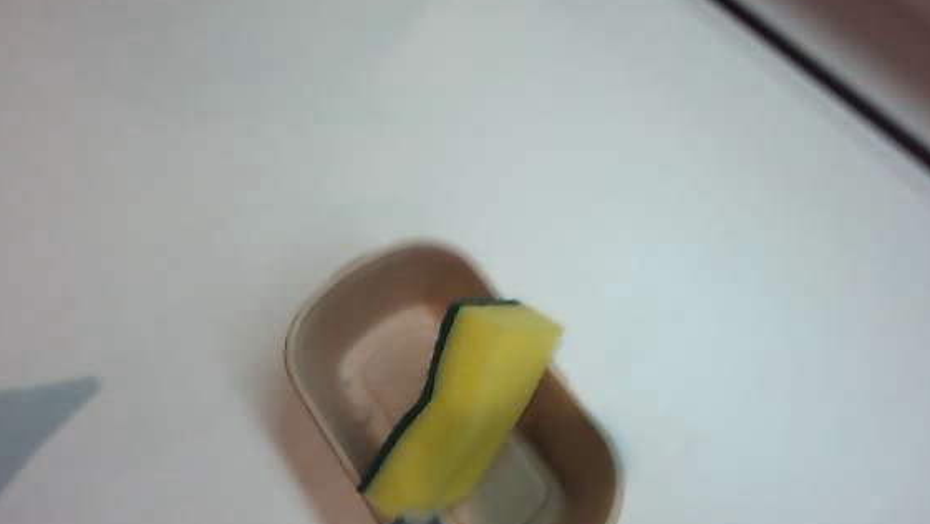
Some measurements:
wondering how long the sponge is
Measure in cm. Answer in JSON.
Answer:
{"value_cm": 10.5}
